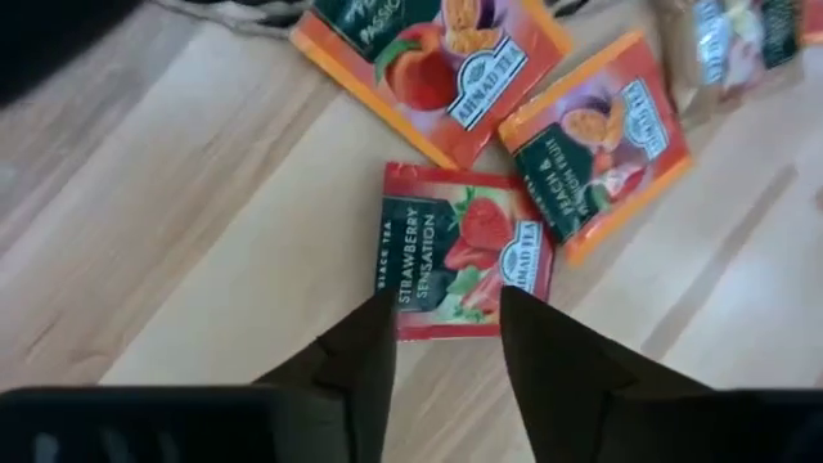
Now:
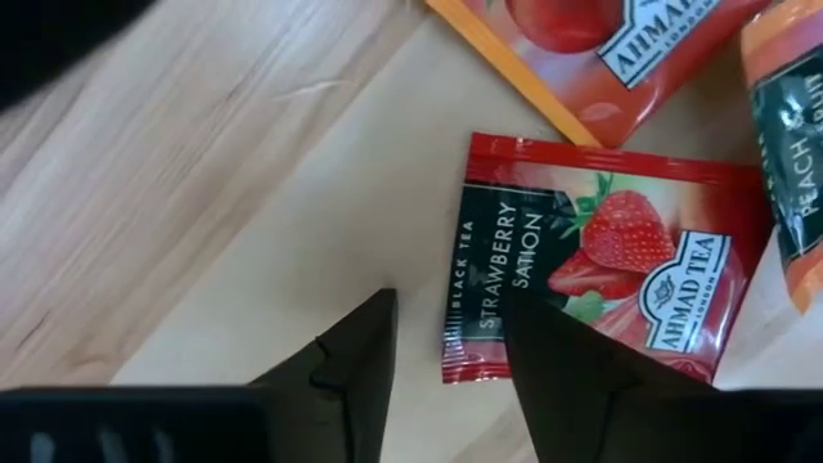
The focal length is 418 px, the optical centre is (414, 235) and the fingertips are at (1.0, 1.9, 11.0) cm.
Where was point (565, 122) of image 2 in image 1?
[434, 155]
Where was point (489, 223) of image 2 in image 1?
[401, 223]
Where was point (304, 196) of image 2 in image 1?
[261, 215]
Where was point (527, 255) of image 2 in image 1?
[428, 244]
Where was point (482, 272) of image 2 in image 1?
[399, 259]
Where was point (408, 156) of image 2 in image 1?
[338, 181]
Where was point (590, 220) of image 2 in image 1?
[464, 217]
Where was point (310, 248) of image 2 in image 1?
[271, 252]
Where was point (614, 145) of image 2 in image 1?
[466, 168]
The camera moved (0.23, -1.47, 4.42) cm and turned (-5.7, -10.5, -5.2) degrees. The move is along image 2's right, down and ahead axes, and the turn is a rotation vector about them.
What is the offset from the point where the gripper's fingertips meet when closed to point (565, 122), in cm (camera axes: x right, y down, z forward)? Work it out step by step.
Same point in image 1: (434, 155)
Lens distortion: small
Corrected for the turn = (434, 155) rotated by (5.7, 10.5, 5.2) degrees = (523, 114)
Shift in x = 523 - 565 = -42 px
Pixels from centre = 523 - 414 = 109 px
Depth = (focal length * move right - pixels from centre * move ahead) / shift = (418 * 0.23 - 109 * 4.42) / (-42) = (96.14 - 481.78) / (-42) = -385.64 / (-42) = 9.2 cm
Right of the camera = (x - centre x) * depth / focal length = (565 - 414) * 9.2 / 418 = 3.3 cm
Down from the camera = (y - centre y) * depth / focal length = (122 - 235) * 9.2 / 418 = -2.5 cm
From the fingertips = (right, down, depth) - fingertips = (3.3, -2.5, 9.2) - (1.0, 1.9, 11.0) = (2.3, -4.4, -1.8) cm
Between the fingers? no
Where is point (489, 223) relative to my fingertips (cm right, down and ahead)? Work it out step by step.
Same point in image 1: (401, 223)
Lens distortion: small
Corrected for the turn = (401, 223) rotated by (5.7, 10.5, 5.2) degrees = (481, 183)
Shift in y = 183 - 223 = -40 px
Pixels from centre = 183 - 235 = -52 px
Depth = (focal length * move down - pixels from centre * move ahead) / shift = (418 * (-1.47) - (-52) * 4.42) / (-40) = (-614.46 - (-229.84)) / (-40) = -384.62 / (-40) = 9.6 cm
Right of the camera = (x - centre x) * depth / focal length = (489 - 414) * 9.6 / 418 = 1.7 cm
Down from the camera = (y - centre y) * depth / focal length = (223 - 235) * 9.6 / 418 = -0.3 cm
From the fingertips = (right, down, depth) - fingertips = (1.7, -0.3, 9.6) - (1.0, 1.9, 11.0) = (0.7, -2.2, -1.4) cm
Between the fingers? no
